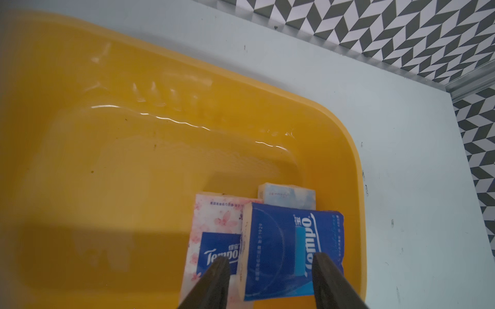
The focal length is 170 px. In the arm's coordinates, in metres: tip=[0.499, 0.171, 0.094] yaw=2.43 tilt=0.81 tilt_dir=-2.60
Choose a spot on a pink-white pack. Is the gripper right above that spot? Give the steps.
Pink-white pack: pixel (214, 227)
Where the gripper would land: (251, 251)
Error right in the image ~ -0.023 m
Error up in the image ~ 0.013 m
Image right, in the arm's axes = (cos(yaw), sin(yaw)) = (cos(2.43), sin(2.43)) = (-0.757, 0.653)
Image up, in the arm's axes = (-sin(yaw), cos(yaw)) = (-0.653, -0.757)
Move = error right * image right + error up * image up = -0.023 * (-0.757, 0.653) + 0.013 * (-0.653, -0.757) = (0.009, -0.025) m
Target = tip + move = (0.499, 0.171) + (0.009, -0.025) = (0.508, 0.146) m
Distance to move = sqrt(0.009**2 + (-0.025)**2) = 0.027 m
Lined up (within 0.02 m)? 0.027 >= 0.02, so no
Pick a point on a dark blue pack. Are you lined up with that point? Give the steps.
Dark blue pack: pixel (276, 234)
Where the gripper would land: (251, 251)
Error right in the image ~ 0.017 m
Error up in the image ~ 0.009 m
Image right, in the arm's axes = (cos(yaw), sin(yaw)) = (cos(2.43), sin(2.43)) = (-0.757, 0.653)
Image up, in the arm's axes = (-sin(yaw), cos(yaw)) = (-0.653, -0.757)
Move = error right * image right + error up * image up = 0.017 * (-0.757, 0.653) + 0.009 * (-0.653, -0.757) = (-0.019, 0.004) m
Target = tip + move = (0.499, 0.171) + (-0.019, 0.004) = (0.480, 0.175) m
Distance to move = sqrt((-0.019)**2 + 0.004**2) = 0.019 m
Lined up (within 0.02 m)? 0.019 < 0.02, so yes
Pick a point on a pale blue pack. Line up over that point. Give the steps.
Pale blue pack: pixel (288, 196)
Where the gripper would land: (251, 251)
Error right in the image ~ 0.040 m
Error up in the image ~ 0.037 m
Image right, in the arm's axes = (cos(yaw), sin(yaw)) = (cos(2.43), sin(2.43)) = (-0.757, 0.653)
Image up, in the arm's axes = (-sin(yaw), cos(yaw)) = (-0.653, -0.757)
Move = error right * image right + error up * image up = 0.040 * (-0.757, 0.653) + 0.037 * (-0.653, -0.757) = (-0.054, -0.002) m
Target = tip + move = (0.499, 0.171) + (-0.054, -0.002) = (0.445, 0.169) m
Distance to move = sqrt((-0.054)**2 + (-0.002)**2) = 0.054 m
Lined up already (within 0.02 m)? 0.054 >= 0.02, so no
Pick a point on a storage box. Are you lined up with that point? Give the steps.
Storage box: pixel (107, 165)
Where the gripper would land: (251, 251)
Error right in the image ~ -0.109 m
Error up in the image ~ 0.056 m
Image right, in the arm's axes = (cos(yaw), sin(yaw)) = (cos(2.43), sin(2.43)) = (-0.757, 0.653)
Image up, in the arm's axes = (-sin(yaw), cos(yaw)) = (-0.653, -0.757)
Move = error right * image right + error up * image up = -0.109 * (-0.757, 0.653) + 0.056 * (-0.653, -0.757) = (0.046, -0.114) m
Target = tip + move = (0.499, 0.171) + (0.046, -0.114) = (0.545, 0.057) m
Distance to move = sqrt(0.046**2 + (-0.114)**2) = 0.123 m
Lined up (within 0.02 m)? 0.123 >= 0.02, so no
